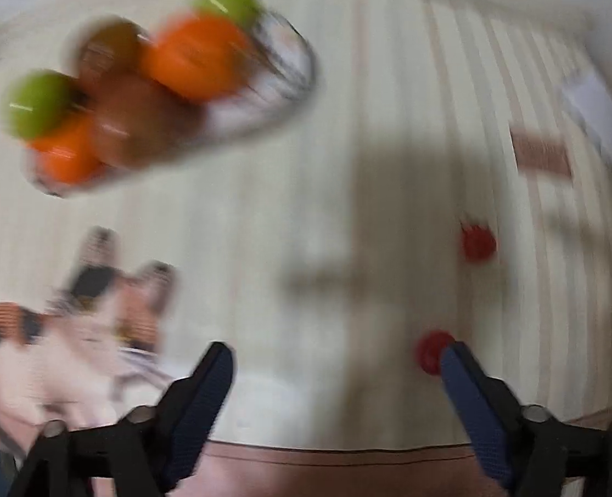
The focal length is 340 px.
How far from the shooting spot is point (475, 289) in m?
0.23

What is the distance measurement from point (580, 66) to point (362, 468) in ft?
1.76

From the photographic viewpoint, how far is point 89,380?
0.700 ft

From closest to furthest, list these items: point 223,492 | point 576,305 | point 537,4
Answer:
point 223,492
point 576,305
point 537,4

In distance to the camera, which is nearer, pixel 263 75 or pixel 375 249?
pixel 375 249

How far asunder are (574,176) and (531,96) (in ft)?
0.32

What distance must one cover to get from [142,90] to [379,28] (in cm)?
24.5

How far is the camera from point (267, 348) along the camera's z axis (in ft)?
0.72

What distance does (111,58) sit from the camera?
0.18 m

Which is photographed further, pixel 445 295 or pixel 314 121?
pixel 314 121

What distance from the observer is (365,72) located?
0.28 metres

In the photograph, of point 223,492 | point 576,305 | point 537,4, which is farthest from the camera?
point 537,4

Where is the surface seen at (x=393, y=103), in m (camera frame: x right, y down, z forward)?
(0.074, -0.127, 0.266)

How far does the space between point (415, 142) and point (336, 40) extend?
0.14 meters

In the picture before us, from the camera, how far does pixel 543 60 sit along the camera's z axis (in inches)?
11.44

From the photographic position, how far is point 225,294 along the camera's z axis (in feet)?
0.75

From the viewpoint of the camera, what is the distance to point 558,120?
0.27 meters

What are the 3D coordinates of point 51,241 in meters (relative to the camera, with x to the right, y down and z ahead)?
(-0.232, -0.008, 0.241)

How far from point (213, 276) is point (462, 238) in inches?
7.34

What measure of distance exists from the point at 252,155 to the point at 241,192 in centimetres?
3.2

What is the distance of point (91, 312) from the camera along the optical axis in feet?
0.74

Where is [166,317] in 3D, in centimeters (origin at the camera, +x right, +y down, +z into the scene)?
(-10.2, 4.9, 22.6)
